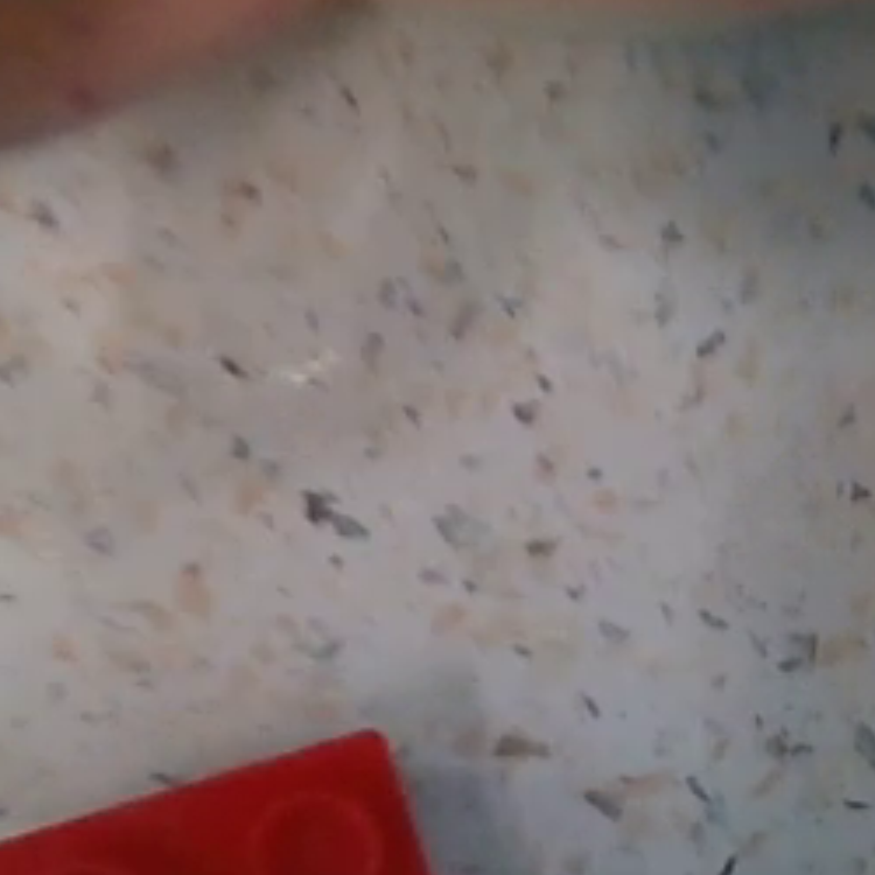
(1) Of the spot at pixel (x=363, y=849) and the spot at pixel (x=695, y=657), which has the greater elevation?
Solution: The spot at pixel (x=363, y=849).
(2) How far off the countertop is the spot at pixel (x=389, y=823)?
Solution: 20 millimetres.
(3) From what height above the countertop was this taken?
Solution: 118 millimetres.
